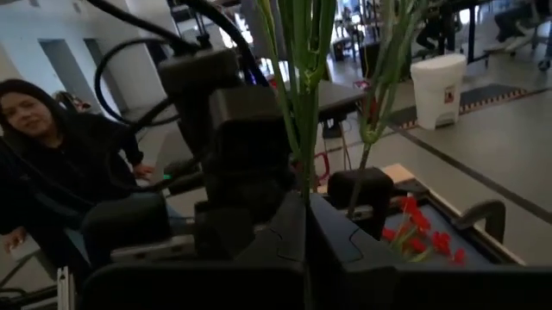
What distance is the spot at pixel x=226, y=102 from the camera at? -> 0.174 m
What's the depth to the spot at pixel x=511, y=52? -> 4.160 m
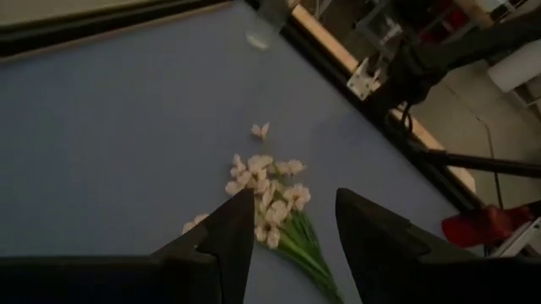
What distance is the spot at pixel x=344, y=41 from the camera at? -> 2.752 m
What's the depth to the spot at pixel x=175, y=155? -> 0.304 m
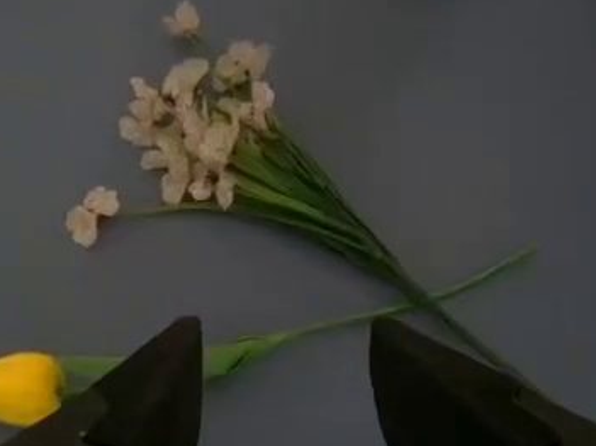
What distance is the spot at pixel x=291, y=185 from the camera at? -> 0.319 m
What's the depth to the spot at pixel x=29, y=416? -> 0.231 m
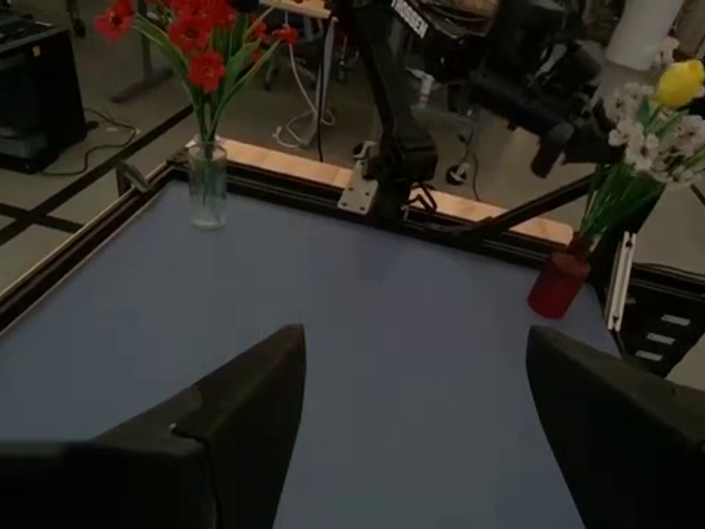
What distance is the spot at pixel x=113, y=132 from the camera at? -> 2.662 m
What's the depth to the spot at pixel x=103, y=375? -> 0.492 m
